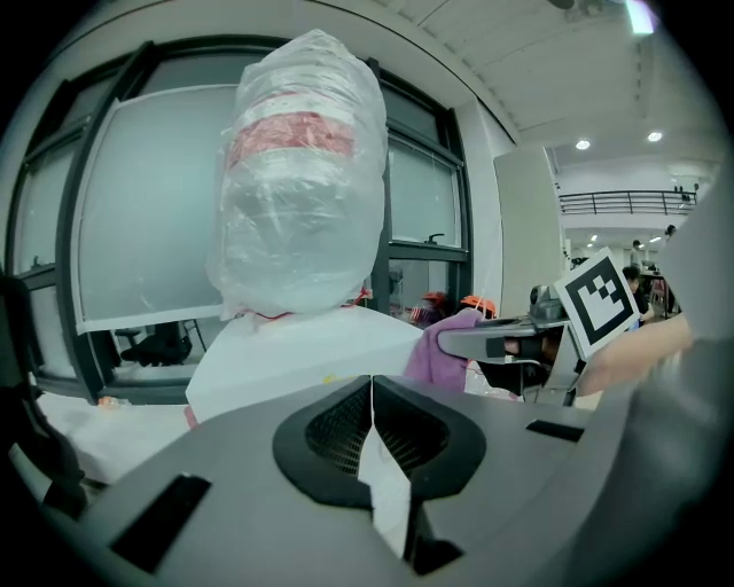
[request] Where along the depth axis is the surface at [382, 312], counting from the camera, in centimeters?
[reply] ~90.1 cm
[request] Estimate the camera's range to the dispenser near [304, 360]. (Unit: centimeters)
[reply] ~15.7 cm
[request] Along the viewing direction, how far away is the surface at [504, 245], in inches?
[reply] ~41.1 in
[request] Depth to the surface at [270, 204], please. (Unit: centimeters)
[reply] ~14.9 cm
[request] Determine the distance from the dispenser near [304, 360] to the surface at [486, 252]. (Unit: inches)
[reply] ~57.0 in
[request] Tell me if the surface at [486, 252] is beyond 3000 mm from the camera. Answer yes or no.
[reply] no
